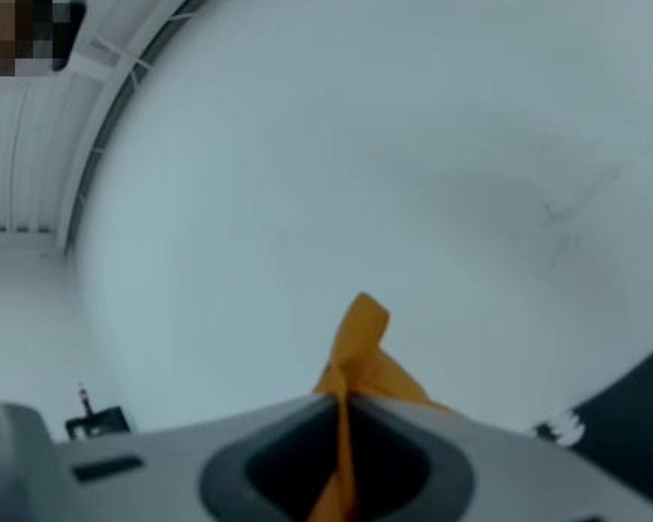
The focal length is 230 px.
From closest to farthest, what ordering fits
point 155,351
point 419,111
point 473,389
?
1. point 473,389
2. point 419,111
3. point 155,351

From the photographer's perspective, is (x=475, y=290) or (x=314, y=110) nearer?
(x=475, y=290)

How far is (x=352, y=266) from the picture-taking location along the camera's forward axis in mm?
371

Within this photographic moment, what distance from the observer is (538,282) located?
0.24 m

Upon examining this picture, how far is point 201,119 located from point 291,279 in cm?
59.4

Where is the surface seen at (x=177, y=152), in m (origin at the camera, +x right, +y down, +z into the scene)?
(-0.486, -0.364, 0.648)

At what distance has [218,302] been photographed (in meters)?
0.52

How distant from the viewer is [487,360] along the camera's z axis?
26.7cm

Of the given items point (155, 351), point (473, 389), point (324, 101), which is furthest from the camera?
point (155, 351)

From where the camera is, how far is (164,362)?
0.67 metres

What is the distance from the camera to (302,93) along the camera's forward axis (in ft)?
1.43

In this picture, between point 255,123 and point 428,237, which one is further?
point 255,123

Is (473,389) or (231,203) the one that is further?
(231,203)

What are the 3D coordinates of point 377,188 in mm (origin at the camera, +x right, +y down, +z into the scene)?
(82, -119, 356)

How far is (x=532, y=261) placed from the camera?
25.0 centimetres

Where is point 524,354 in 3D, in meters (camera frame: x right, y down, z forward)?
(0.287, 0.131, 0.242)

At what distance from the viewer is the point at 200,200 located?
0.57 metres

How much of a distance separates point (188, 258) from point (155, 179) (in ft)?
1.33

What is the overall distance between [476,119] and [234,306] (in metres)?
0.59

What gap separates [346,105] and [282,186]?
0.645 feet

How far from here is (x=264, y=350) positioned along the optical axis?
17.68 inches

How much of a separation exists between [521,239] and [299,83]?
526mm

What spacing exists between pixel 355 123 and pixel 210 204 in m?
0.39
